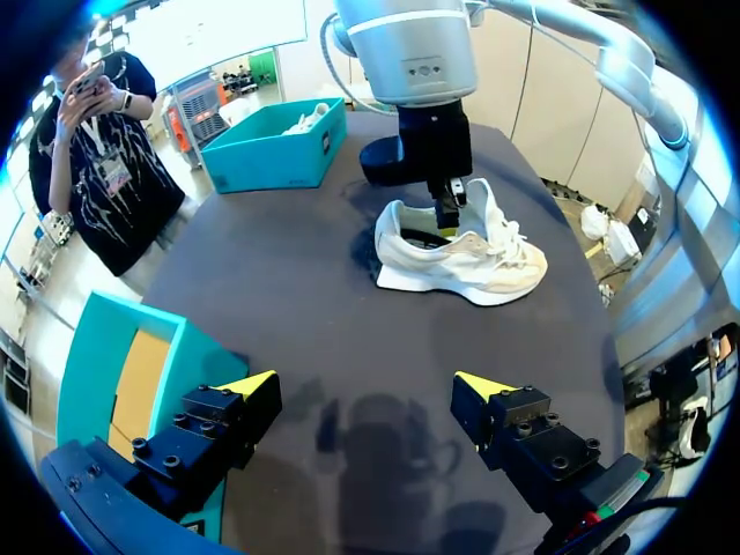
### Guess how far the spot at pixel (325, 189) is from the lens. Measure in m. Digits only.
0.521

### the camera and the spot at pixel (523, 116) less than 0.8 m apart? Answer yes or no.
No.

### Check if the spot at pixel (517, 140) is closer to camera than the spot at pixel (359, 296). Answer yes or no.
No.

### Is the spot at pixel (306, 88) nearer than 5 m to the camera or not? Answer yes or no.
Yes.

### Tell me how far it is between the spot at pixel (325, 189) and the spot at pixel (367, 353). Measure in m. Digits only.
0.383

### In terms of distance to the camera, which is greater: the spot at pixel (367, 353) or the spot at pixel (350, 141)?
spot at pixel (350, 141)

